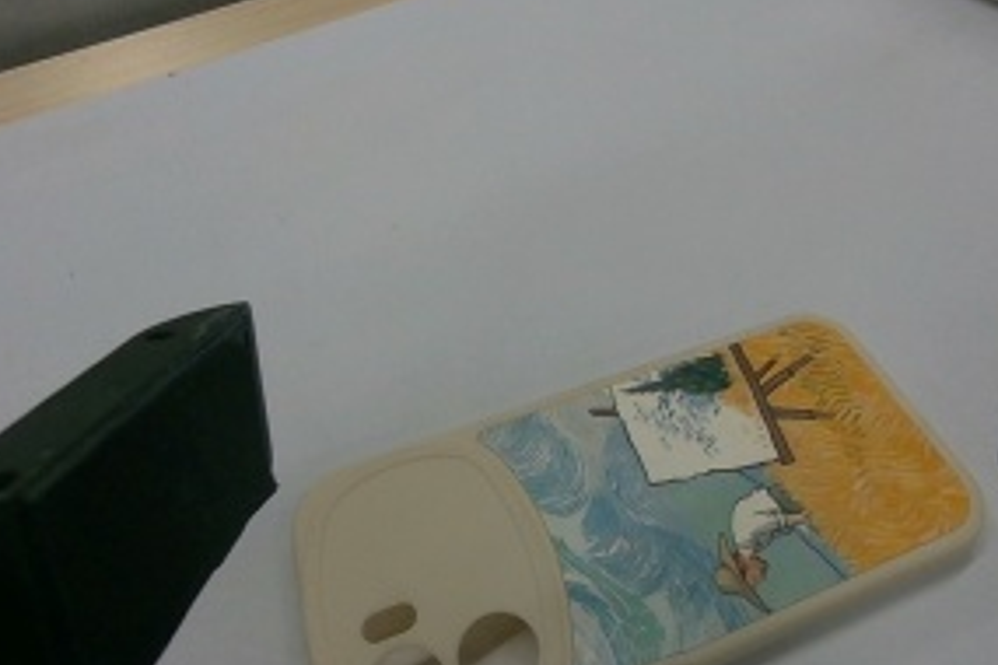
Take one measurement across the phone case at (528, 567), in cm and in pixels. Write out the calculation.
Physical size ≈ 16.8 cm
Endpoints: (310, 640), (928, 434)
Apparent size = √((928 - 310)² + (640 - 434)²) = 651 px
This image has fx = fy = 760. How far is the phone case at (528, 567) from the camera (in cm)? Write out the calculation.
Distance = focal length × physical size / apparent size = 760 × 16.8 / 651 = 19.6 cm
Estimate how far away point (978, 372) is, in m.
0.236
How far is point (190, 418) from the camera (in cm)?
7.5
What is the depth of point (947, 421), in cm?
22.4
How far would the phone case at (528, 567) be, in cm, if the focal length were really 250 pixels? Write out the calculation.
Distance = focal length × physical size / apparent size = 250 × 16.8 / 651 = 6.5 cm
